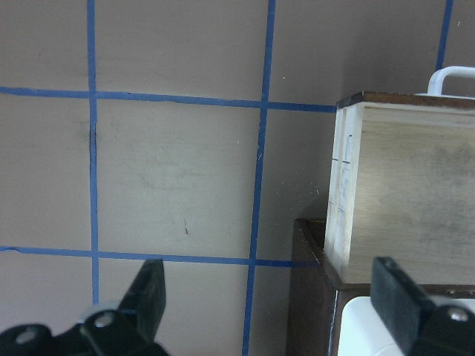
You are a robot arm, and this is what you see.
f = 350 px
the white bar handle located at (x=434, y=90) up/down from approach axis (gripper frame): 8.4 cm up
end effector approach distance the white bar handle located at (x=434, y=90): 20.9 cm
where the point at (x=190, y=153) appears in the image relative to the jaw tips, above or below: above
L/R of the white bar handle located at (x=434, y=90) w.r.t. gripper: right
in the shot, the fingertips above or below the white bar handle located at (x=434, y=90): below
